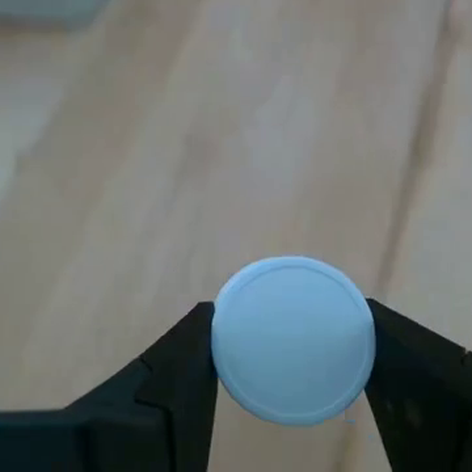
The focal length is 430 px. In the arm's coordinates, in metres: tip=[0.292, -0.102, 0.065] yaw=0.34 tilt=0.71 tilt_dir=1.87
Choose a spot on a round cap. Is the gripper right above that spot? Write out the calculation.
Round cap: pixel (294, 321)
Where the gripper would land: (282, 314)
Gap right in the image ≈ 0.000 m
Gap up in the image ≈ -0.005 m
Image right, in the arm's axes = (cos(yaw), sin(yaw)) = (cos(0.34), sin(0.34)) = (0.943, 0.333)
Image up, in the arm's axes = (-sin(yaw), cos(yaw)) = (-0.333, 0.943)
Move = gap right × image right + gap up × image up = 0.000 × (0.943, 0.333) + (-0.005) × (-0.333, 0.943) = (0.002, -0.005) m
New position = tip + move = (0.292, -0.102) + (0.002, -0.005) = (0.294, -0.107) m
Distance to move = √(0.002² + (-0.005)²) = 0.005 m
Lined up (within 0.02 m)? 0.005 < 0.02, so yes
